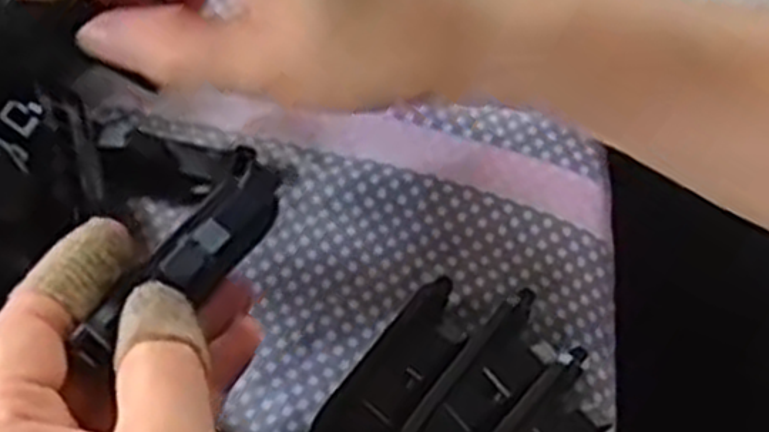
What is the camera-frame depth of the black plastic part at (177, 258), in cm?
27.1
